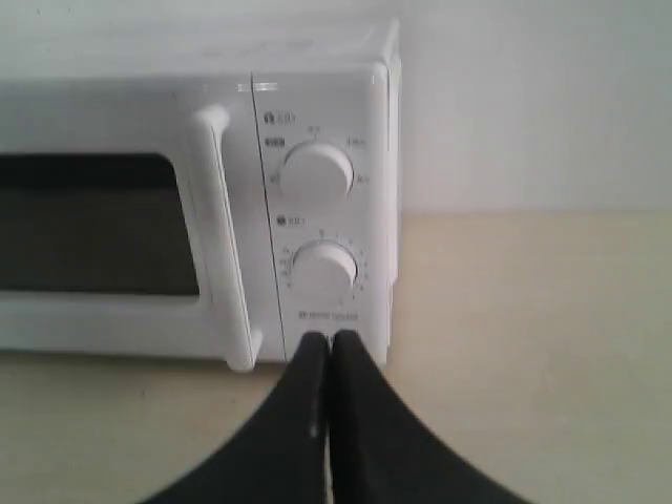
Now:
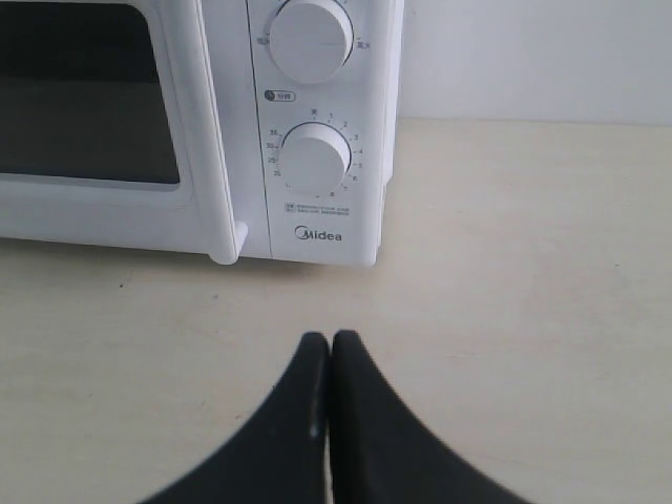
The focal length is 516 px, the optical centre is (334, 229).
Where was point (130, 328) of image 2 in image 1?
[155, 439]
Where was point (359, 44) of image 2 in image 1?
[359, 179]
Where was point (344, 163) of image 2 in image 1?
[351, 275]
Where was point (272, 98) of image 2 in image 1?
[284, 224]
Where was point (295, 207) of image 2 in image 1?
[307, 315]
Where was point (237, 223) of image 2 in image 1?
[253, 330]
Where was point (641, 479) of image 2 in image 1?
out of view
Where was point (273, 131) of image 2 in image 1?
[285, 250]
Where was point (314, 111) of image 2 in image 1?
[322, 231]
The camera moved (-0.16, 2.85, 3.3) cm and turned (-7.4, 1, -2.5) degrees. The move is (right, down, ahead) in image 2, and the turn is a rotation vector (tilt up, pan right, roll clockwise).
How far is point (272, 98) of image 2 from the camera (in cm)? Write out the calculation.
Same point in image 1: (284, 224)
Lens distortion: small
With the camera's turn undone = (284, 224) rotated by (7.4, -1, 2.5) degrees = (276, 154)
Parallax in y = 154 − 98 = 56 px
Pixels from centre = 154 − 229 = -75 px
Depth = (focal length × move down − pixels from centre × move ahead) / parallax = (516 × 2.85 − (-75) × 3.3) / 56 = (1470.6 − (-247.5)) / 56 = 1718.1 / 56 = 30.7 cm
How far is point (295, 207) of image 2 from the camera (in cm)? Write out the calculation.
Same point in image 1: (307, 315)
Lens distortion: small
With the camera's turn undone = (307, 315) rotated by (7.4, -1, 2.5) degrees = (296, 246)
Parallax in y = 246 − 207 = 39 px
Pixels from centre = 246 − 229 = 17 px
Depth = (focal length × move down − pixels from centre × move ahead) / parallax = (516 × 2.85 − 17 × 3.3) / 39 = (1470.6 − 56.1) / 39 = 1414.5 / 39 = 36.3 cm
